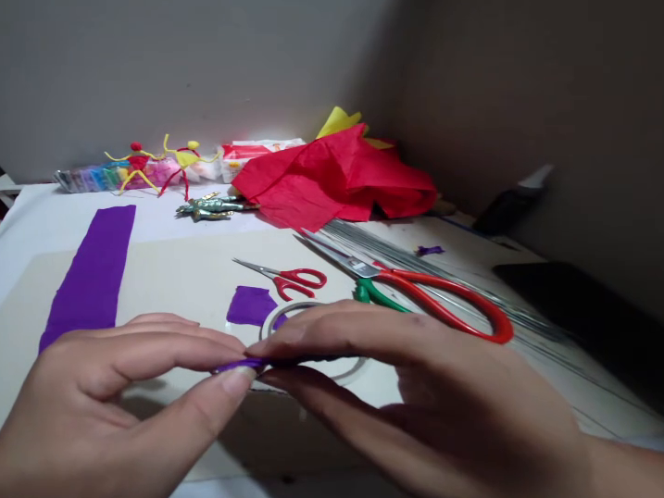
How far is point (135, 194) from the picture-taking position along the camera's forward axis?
429mm

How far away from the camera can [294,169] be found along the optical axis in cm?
45.2

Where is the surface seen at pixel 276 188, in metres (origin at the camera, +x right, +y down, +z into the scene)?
(-0.079, -0.123, 0.445)

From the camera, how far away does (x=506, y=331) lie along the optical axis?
330 mm

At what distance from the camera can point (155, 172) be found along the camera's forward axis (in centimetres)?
44.1

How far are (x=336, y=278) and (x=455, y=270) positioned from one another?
127 mm

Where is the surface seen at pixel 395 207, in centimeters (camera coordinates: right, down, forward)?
(7.5, -7.2, 42.8)

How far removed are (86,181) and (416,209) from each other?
53.6 centimetres

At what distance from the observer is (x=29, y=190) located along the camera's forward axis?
39.4 centimetres

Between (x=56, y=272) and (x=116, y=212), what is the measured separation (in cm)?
16.8

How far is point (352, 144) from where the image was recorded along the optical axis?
43.6cm

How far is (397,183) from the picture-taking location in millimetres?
432

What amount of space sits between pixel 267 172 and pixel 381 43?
0.341 m

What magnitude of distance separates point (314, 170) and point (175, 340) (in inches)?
16.06

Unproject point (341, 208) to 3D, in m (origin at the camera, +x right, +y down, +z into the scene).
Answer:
(0.013, -0.080, 0.462)

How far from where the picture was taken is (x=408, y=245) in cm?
41.0

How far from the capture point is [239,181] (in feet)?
1.458

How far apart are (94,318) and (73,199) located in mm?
345
